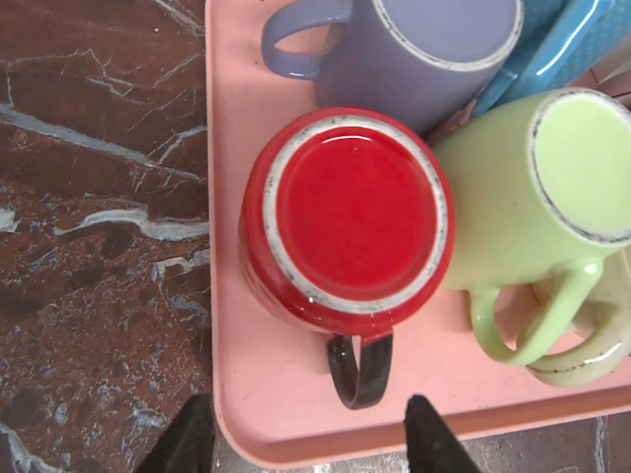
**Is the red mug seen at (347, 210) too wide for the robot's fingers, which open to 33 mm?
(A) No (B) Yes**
B

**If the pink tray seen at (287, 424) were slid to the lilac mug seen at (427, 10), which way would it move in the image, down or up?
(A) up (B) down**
A

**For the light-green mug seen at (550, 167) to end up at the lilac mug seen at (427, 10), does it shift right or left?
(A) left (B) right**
A

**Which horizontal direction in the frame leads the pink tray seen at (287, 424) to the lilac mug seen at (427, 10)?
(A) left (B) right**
B

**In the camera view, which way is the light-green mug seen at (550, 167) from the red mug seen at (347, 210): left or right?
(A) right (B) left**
A

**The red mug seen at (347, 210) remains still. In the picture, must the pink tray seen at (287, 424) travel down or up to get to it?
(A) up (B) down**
A

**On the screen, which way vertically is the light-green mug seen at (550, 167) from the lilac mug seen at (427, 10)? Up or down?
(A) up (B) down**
B

